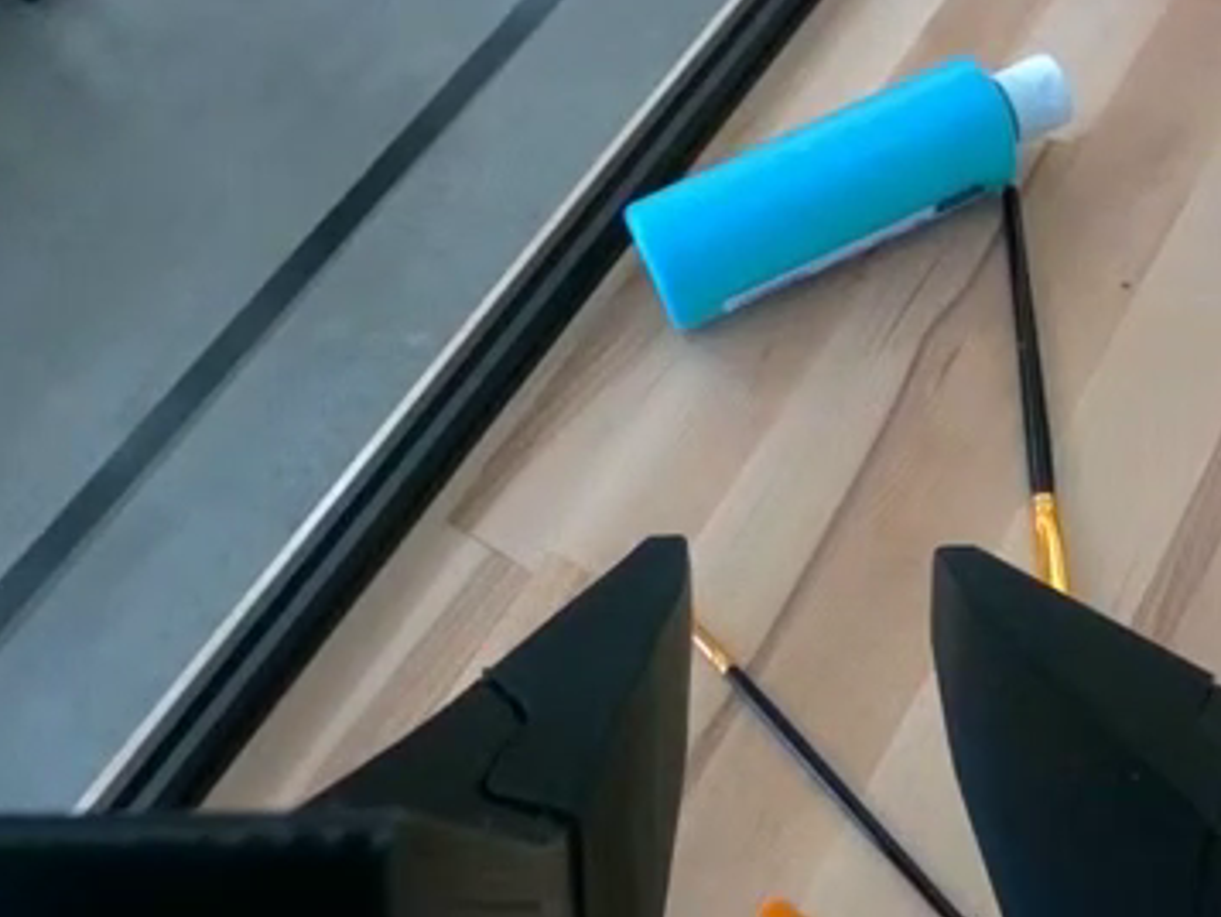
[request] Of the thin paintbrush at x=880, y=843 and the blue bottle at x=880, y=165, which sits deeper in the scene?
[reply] The blue bottle
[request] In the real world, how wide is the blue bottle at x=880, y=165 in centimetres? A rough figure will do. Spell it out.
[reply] Five centimetres
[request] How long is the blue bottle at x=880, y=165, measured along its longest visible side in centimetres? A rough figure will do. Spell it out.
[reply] Sixteen centimetres
